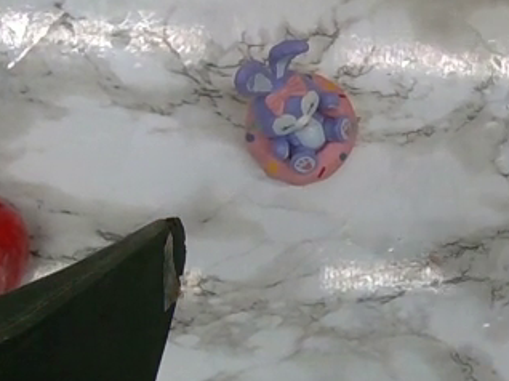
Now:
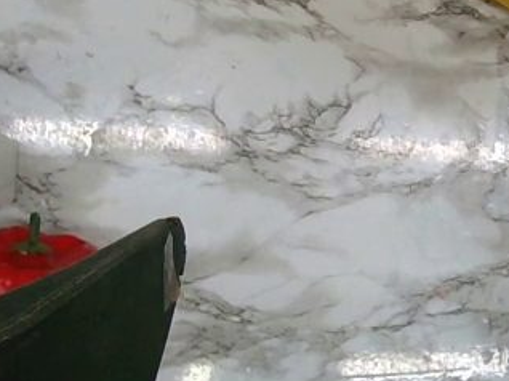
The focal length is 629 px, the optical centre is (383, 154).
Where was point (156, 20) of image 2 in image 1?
out of view
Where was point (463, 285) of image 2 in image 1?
[464, 251]
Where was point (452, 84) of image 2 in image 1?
[463, 10]
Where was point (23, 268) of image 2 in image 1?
out of view
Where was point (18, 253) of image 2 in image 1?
out of view
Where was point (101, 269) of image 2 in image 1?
on the gripper
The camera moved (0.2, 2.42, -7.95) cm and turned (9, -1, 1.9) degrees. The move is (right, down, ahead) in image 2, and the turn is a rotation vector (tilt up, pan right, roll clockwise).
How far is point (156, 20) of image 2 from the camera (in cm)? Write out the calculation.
Match in image 1: out of view, so can't triangulate
Estimated depth ≈ 41.8 cm
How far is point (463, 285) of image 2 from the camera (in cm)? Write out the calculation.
Match in image 1: (464, 251)
Lens distortion: small
With the camera's turn undone = (464, 251) rotated by (-9, 1, -1.9) degrees = (483, 353)
Parallax in y = 353 − 285 = 68 px
Pixels from centre = 353 − 154 = 199 px
Depth = (focal length × move down − pixels from centre × move ahead) ÷ parallax = (629 × 2.42 − 199 × (-7.95)) ÷ 68 = (1522.18 − (-1582.05)) ÷ 68 = 3104.23 ÷ 68 = 45.7 cm
